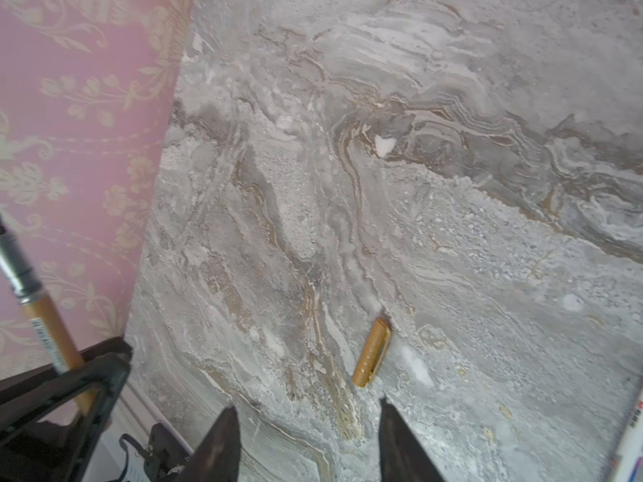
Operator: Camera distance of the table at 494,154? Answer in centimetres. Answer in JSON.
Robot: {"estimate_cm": 25}
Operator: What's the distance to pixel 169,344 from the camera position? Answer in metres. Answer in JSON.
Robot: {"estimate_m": 0.46}
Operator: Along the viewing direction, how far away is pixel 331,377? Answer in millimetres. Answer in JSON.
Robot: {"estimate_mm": 314}
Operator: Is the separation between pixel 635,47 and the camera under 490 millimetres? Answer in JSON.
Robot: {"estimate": true}
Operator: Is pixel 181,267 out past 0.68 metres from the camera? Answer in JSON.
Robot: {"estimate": false}
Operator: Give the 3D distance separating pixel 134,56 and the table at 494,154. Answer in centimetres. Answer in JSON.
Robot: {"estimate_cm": 55}
